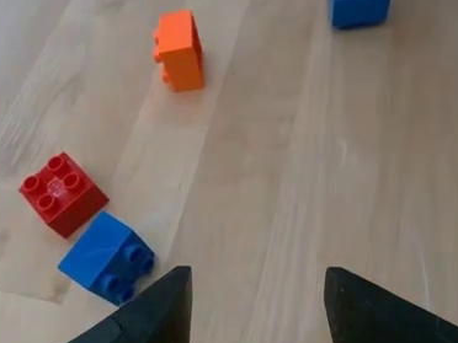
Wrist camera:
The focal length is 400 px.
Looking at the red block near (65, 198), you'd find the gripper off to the right in this shot.
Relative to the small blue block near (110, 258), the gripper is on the right.
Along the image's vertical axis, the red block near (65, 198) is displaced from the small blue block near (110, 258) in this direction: up.
